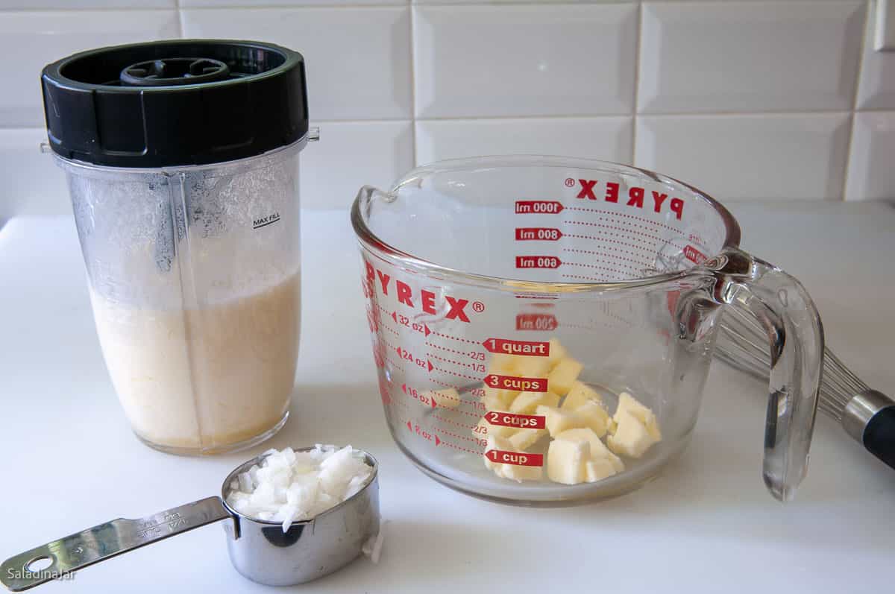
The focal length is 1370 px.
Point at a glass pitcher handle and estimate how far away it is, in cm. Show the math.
Position in the image: (784, 358)
Edges: (756, 258), (792, 497)
Size in the image = sqrt((792 - 756)**2 + (497 - 258)**2) = 242 px
True size ~ 9.3 cm
Distance from the camera = focal length * true size / size in the image = 1370 * 9.3 / 242 = 52.6 cm
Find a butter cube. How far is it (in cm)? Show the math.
Position in the image: (594, 446)
Edges: (567, 429), (623, 466)
Size in the image = sqrt((623 - 567)**2 + (466 - 429)**2) = 67 px
True size ~ 2.8 cm
Distance from the camera = focal length * true size / size in the image = 1370 * 2.8 / 67 = 57.3 cm
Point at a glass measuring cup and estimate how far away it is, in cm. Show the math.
Position in the image: (577, 296)
Edges: (362, 285), (820, 361)
Size in the image = sqrt((820 - 362)**2 + (361 - 285)**2) = 464 px
True size ~ 19.6 cm
Distance from the camera = focal length * true size / size in the image = 1370 * 19.6 / 464 = 57.9 cm
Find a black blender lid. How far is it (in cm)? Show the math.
Position in the image: (174, 102)
Edges: (44, 109), (305, 95)
Size in the image = sqrt((305 - 44)**2 + (109 - 95)**2) = 261 px
True size ~ 10.2 cm
Distance from the camera = focal length * true size / size in the image = 1370 * 10.2 / 261 = 53.5 cm
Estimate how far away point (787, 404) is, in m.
0.533
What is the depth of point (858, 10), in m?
0.836
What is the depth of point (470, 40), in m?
0.837
